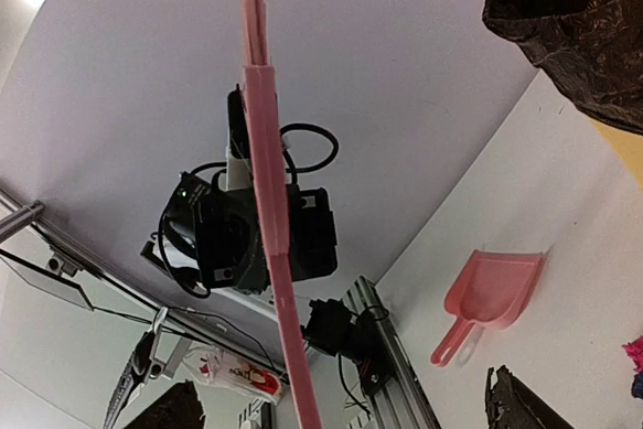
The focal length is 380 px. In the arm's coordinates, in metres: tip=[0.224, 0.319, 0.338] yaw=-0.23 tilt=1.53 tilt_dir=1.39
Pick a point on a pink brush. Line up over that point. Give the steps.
Pink brush: pixel (260, 94)
Spot straight below the gripper: below the picture
Error right in the picture: about 0.035 m
Error up in the picture: about 0.072 m
Picture right, in the arm's axes = (cos(yaw), sin(yaw)) = (cos(-0.23), sin(-0.23)) = (0.974, -0.228)
Picture up, in the arm's axes = (-sin(yaw), cos(yaw)) = (0.228, 0.974)
Move = error right * picture right + error up * picture up = 0.035 * (0.974, -0.228) + 0.072 * (0.228, 0.974) = (0.051, 0.062) m
New position = tip + move = (0.224, 0.319) + (0.051, 0.062) = (0.275, 0.381) m
Length of the move = sqrt(0.051^2 + 0.062^2) = 0.080 m
Lined up already (within 0.02 m)? 0.080 >= 0.02, so no
